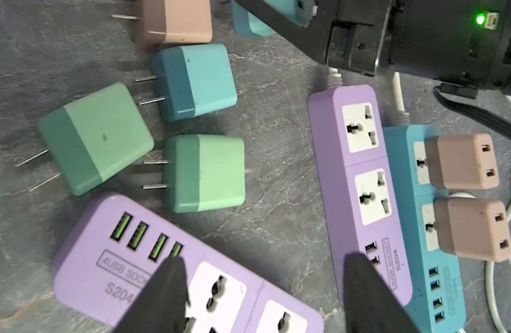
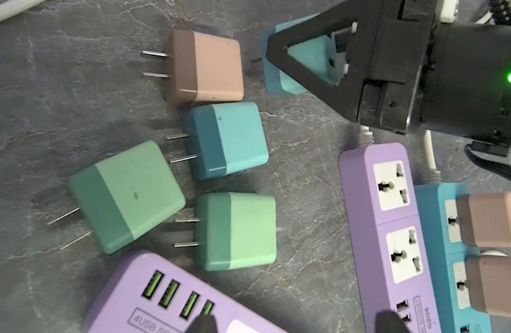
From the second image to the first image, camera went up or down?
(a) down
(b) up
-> a
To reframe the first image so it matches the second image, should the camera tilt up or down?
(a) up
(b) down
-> a
